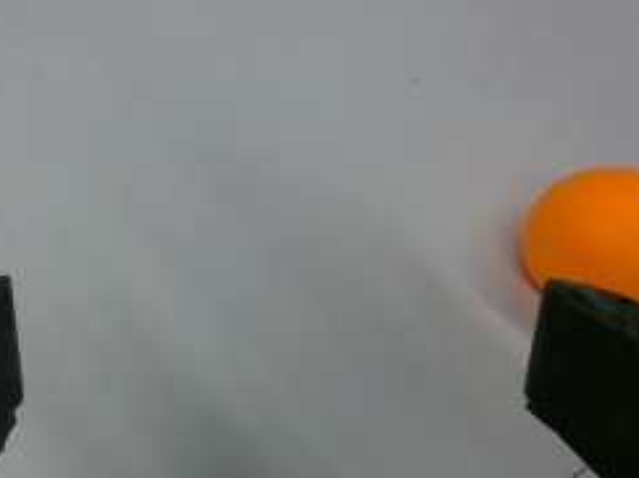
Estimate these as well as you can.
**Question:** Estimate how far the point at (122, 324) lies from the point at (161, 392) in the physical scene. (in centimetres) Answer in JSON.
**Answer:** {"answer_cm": 2.3}

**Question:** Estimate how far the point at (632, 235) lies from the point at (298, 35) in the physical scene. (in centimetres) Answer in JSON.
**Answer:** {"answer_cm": 12.8}

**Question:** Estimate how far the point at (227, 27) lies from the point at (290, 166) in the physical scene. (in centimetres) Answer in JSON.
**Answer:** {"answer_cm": 6.5}

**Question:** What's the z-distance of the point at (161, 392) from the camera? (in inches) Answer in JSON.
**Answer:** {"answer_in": 5.8}

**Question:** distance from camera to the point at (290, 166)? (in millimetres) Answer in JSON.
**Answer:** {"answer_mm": 188}

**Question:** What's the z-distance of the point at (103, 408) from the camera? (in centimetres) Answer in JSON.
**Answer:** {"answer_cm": 14.3}

